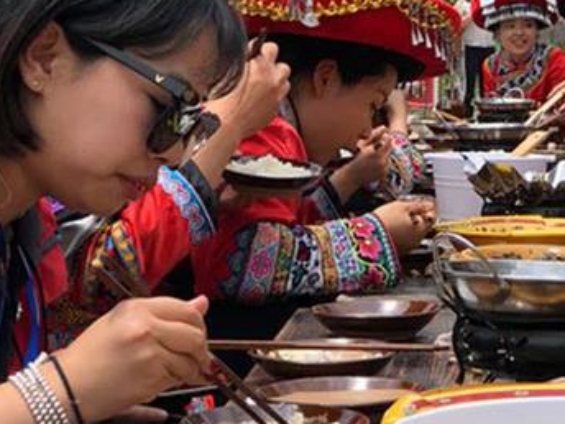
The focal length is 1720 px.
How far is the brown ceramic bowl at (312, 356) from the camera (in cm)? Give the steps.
Edges: (252, 357), (395, 353)
True span ≈ 21.3 cm
Span in the image = sqrt((395 - 252)^2 + (357 - 353)^2) = 143 px
Distance = focal length * true span / span in the image = 1720 * 21.3 / 143 = 256.2 cm
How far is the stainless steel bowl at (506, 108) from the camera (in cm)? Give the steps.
Edges: (474, 107), (538, 107)
True span ≈ 31.0 cm
Span in the image = 538 - 474 = 64 px
Distance = focal length * true span / span in the image = 1720 * 31.0 / 64 = 833.1 cm
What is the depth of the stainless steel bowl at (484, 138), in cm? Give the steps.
Edges: (429, 129), (527, 130)
True span ≈ 34.1 cm
Span in the image = sqrt((527 - 429)^2 + (130 - 129)^2) = 98 px
Distance = focal length * true span / span in the image = 1720 * 34.1 / 98 = 598.5 cm
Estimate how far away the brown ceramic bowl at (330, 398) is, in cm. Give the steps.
Edges: (263, 391), (414, 391)
True span ≈ 20.7 cm
Span in the image = 414 - 263 = 151 px
Distance = focal length * true span / span in the image = 1720 * 20.7 / 151 = 235.8 cm
